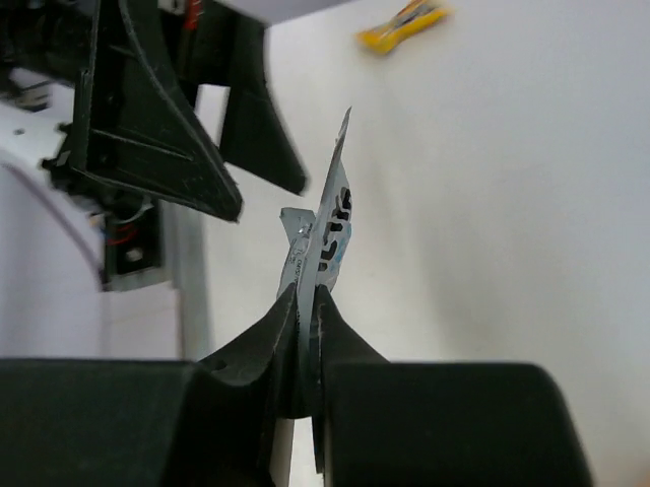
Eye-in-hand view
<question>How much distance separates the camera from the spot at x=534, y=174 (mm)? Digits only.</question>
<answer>481</answer>
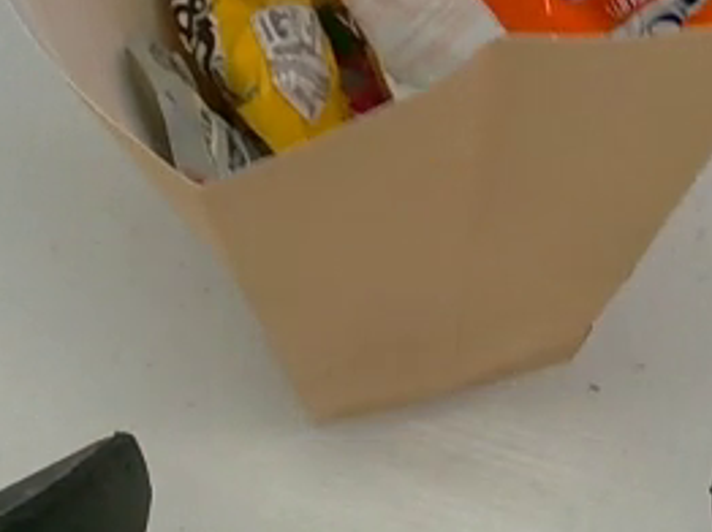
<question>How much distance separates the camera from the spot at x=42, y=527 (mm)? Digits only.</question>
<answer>116</answer>
